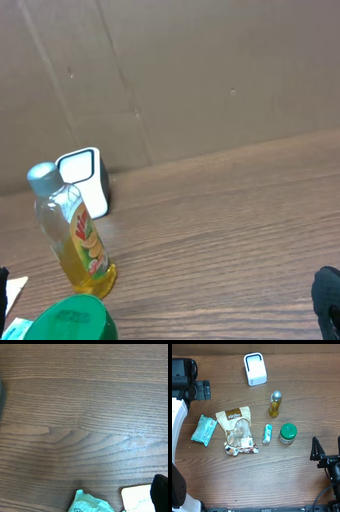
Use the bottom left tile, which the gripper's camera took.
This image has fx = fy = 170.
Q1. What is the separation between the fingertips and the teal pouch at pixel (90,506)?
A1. 0.166 metres.

